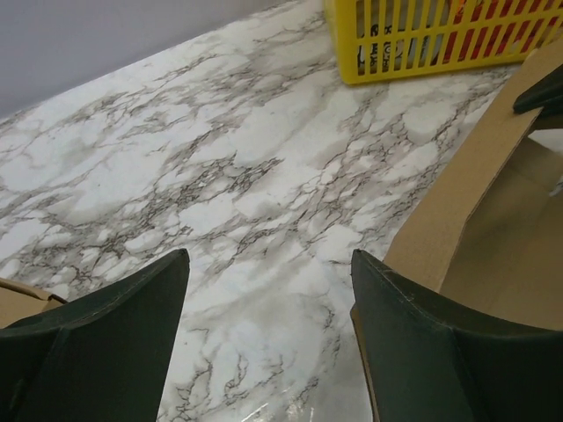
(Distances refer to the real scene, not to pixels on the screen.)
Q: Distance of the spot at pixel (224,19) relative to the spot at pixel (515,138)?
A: 539 millimetres
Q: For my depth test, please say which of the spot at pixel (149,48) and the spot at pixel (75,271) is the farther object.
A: the spot at pixel (149,48)
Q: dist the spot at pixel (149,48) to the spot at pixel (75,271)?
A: 389 millimetres
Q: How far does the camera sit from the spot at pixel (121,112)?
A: 468 millimetres
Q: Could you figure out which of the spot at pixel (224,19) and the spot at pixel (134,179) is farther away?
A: the spot at pixel (224,19)
